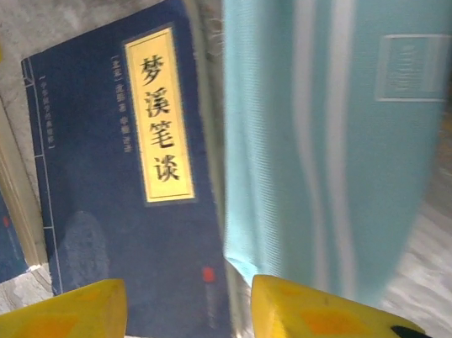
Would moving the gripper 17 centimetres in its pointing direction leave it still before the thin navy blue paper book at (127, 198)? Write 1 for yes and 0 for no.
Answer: 0
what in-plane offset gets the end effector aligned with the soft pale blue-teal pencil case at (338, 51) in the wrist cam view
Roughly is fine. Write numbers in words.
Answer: Right six centimetres and up six centimetres.
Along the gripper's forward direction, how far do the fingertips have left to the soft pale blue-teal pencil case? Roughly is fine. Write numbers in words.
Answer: Six centimetres.
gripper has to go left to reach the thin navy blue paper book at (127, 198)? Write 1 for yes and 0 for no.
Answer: 1
